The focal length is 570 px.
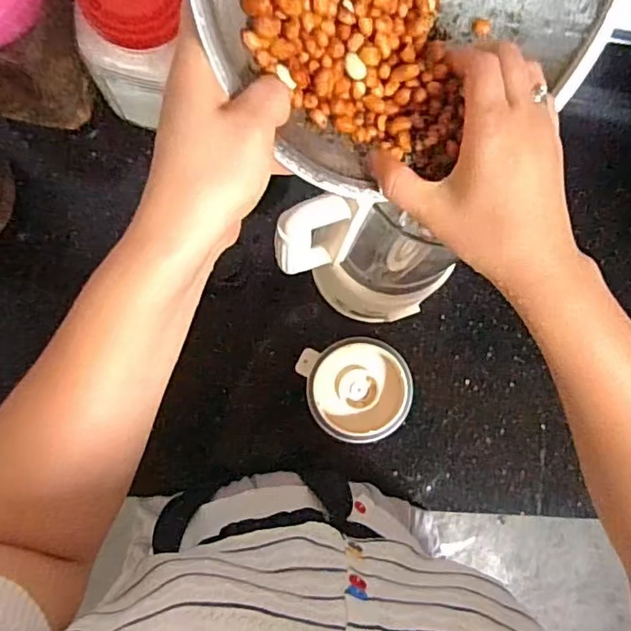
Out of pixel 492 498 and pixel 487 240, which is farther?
pixel 492 498

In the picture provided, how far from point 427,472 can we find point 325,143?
447mm

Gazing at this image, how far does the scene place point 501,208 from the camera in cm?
31.4

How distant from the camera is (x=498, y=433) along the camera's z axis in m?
0.67

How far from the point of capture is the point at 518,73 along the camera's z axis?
0.33 m

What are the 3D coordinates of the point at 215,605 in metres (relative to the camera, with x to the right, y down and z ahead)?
(-0.049, 0.147, 0.275)

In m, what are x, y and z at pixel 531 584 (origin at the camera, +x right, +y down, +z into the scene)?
(0.576, 0.718, 1.401)

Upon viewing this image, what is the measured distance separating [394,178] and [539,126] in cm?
8.3

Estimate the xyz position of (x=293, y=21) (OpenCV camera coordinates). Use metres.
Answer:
(-0.010, -0.153, 0.328)

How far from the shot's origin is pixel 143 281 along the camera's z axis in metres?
0.29

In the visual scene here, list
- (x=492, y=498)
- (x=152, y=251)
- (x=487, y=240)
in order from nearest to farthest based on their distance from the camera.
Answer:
(x=152, y=251)
(x=487, y=240)
(x=492, y=498)

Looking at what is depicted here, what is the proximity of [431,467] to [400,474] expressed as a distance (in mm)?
40

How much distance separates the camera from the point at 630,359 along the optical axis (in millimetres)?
303

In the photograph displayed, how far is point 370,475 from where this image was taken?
2.153ft

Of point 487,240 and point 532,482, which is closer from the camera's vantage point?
point 487,240

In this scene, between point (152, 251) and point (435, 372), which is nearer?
point (152, 251)

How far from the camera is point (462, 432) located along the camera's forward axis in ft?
2.22

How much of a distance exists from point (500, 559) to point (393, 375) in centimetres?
102.3

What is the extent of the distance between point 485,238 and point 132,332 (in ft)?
0.64

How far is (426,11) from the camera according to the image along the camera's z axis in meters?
0.35

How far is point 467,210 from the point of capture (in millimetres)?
322

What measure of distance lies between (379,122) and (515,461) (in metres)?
0.47

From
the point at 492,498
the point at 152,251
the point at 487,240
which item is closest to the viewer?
the point at 152,251
